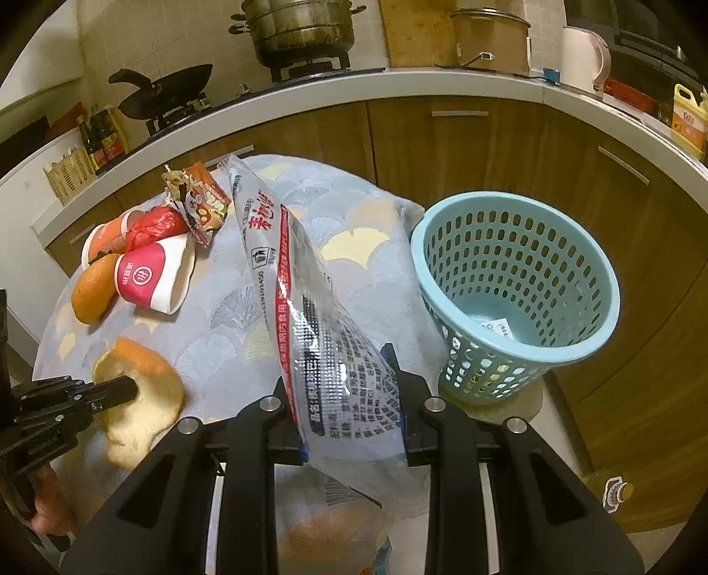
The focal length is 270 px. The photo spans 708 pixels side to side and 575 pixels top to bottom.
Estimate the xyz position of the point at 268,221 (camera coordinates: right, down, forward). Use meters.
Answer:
(-0.032, -0.025, 0.097)

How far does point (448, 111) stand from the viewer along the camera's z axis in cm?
45.4

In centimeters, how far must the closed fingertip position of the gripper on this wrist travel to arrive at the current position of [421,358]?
6.0

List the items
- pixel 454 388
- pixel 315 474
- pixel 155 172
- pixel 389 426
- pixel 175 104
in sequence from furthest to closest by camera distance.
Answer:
1. pixel 175 104
2. pixel 155 172
3. pixel 454 388
4. pixel 315 474
5. pixel 389 426

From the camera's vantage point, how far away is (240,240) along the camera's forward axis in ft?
0.824

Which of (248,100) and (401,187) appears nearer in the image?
(248,100)

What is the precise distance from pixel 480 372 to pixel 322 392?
0.261 metres

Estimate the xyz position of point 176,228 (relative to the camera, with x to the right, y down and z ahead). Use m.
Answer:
(-0.197, -0.068, 0.255)

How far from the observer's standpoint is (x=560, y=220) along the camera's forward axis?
0.297 m

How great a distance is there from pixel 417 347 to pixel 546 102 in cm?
68.3

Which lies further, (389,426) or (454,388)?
(454,388)

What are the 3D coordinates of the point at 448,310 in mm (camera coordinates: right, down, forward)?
(83, 19, 228)

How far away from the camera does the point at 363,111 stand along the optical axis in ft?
1.454

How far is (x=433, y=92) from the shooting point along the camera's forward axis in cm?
41.8

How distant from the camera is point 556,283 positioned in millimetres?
338

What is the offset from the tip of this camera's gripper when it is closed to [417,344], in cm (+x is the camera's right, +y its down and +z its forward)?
(4.1, 0.0, 4.3)

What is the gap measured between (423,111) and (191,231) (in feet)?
1.593

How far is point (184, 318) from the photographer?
7.74 inches

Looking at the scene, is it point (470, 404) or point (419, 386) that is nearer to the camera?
point (419, 386)

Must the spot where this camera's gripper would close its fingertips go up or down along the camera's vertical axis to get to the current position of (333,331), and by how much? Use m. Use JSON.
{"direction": "up", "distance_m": 0.024}

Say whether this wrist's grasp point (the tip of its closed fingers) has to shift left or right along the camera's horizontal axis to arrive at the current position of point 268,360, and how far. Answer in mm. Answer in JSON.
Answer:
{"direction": "left", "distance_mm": 55}

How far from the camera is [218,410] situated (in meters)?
0.143

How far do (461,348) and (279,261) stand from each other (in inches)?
9.13

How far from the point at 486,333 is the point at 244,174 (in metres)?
0.208

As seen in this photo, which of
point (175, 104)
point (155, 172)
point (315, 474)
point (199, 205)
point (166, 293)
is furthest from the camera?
point (175, 104)

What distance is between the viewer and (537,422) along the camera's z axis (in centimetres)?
63.9

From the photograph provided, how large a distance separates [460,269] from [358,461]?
40.8 cm
